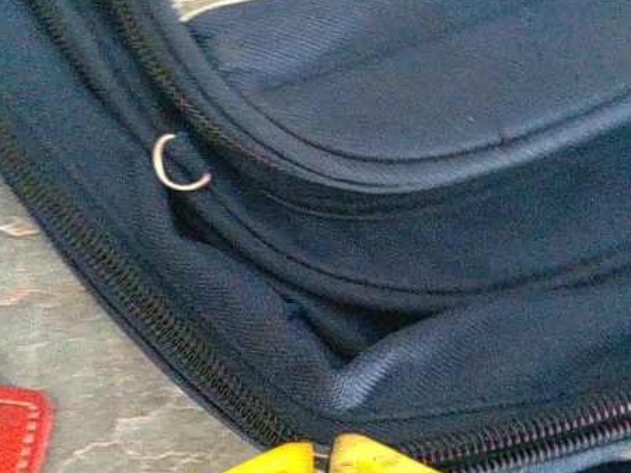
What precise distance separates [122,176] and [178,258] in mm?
27

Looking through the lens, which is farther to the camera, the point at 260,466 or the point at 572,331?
the point at 572,331

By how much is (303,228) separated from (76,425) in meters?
0.081

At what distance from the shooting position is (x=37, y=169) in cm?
14.5

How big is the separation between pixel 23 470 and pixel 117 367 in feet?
0.110

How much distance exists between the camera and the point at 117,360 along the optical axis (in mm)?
153

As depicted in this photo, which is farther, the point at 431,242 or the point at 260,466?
the point at 431,242

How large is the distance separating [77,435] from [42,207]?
6.1 centimetres

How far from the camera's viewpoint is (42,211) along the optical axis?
14.5 centimetres

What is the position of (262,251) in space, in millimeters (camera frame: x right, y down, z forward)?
(-14, 4, 149)

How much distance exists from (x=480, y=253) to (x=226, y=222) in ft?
0.238

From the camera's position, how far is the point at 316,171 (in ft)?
0.472

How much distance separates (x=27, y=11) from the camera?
0.153 meters

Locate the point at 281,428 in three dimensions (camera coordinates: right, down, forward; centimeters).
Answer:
(-0.8, 4.7, 13.3)

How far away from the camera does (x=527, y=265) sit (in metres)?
0.158

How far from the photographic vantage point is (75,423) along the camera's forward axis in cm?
14.6

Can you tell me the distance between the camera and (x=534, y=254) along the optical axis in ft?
0.522

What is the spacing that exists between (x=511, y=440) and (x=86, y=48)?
0.491 ft

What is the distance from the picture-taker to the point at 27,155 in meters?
0.145

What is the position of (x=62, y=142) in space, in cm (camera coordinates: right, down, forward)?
(-6.6, -2.4, 14.6)

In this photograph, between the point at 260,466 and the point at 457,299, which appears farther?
the point at 457,299
